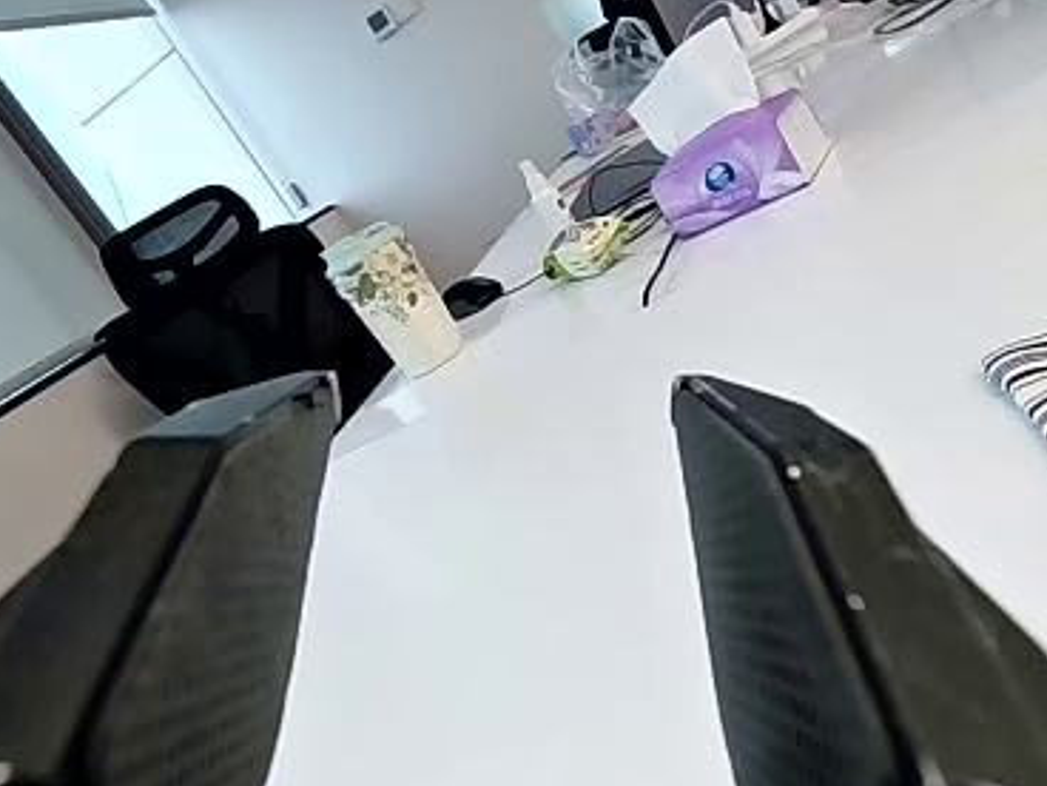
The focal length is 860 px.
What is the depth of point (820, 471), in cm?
7.1
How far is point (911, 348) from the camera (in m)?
0.40
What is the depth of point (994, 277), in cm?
40.8
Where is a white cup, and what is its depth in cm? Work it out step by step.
Position in the image: (374, 269)
Edge pixels: (355, 235), (432, 368)
Size in pixels = sqrt((432 - 355)^2 + (368 - 235)^2) = 154 px
Actual size: about 14.9 cm
Depth = focal length * actual size / size in pixels = 860 * 14.9 / 154 = 83.2 cm
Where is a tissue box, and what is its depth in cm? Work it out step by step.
Position in the image: (761, 155)
Edge pixels: (657, 202), (820, 126)
Size in pixels = sqrt((820 - 657)^2 + (202 - 126)^2) = 180 px
Actual size: about 14.5 cm
Depth = focal length * actual size / size in pixels = 860 * 14.5 / 180 = 69.3 cm
